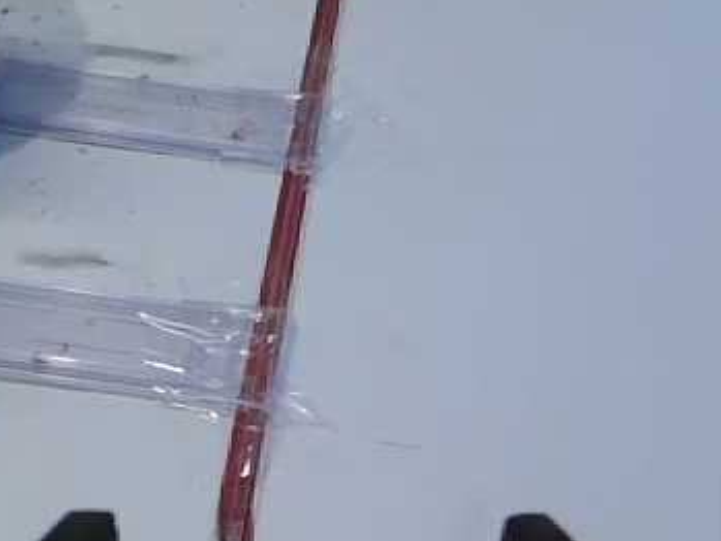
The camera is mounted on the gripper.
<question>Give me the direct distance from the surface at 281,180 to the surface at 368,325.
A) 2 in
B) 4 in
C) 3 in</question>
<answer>C</answer>
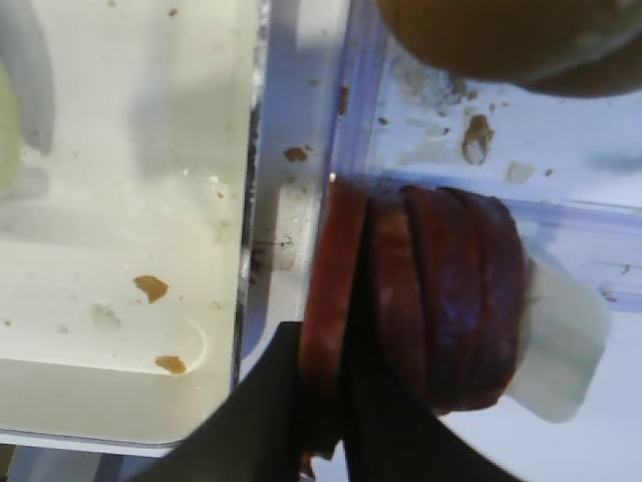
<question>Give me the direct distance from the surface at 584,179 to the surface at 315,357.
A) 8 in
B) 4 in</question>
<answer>B</answer>
